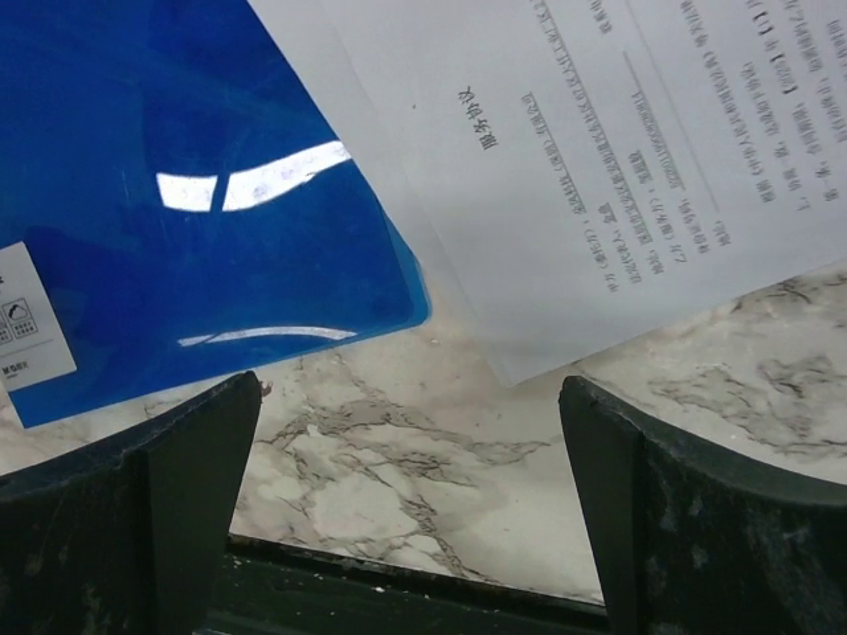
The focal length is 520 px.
To get my fingers lined up with the white label at column 33, row 347, which way and how far do I move sideways in cm? No need to be exact. Leave out the unit. Positive means right. -21
How far in front of the tool tip does the white label at column 33, row 347 sit along the gripper's pointing direction, ignoring sideways offset in cm? No need to be exact. Leave out the unit. 9
